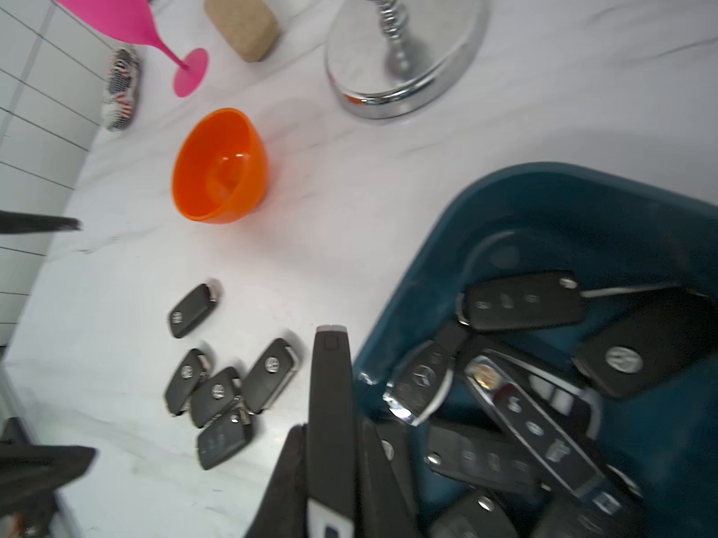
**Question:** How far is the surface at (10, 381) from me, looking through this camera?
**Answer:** Depth: 0.465 metres.

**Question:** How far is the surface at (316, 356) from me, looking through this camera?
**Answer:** Depth: 0.102 metres.

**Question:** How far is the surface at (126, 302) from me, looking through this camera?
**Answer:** Depth: 0.384 metres.

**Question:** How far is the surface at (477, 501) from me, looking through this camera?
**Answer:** Depth: 0.190 metres.

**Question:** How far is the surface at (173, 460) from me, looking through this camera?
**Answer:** Depth: 0.301 metres.

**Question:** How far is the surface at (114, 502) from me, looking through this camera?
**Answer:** Depth: 0.320 metres.

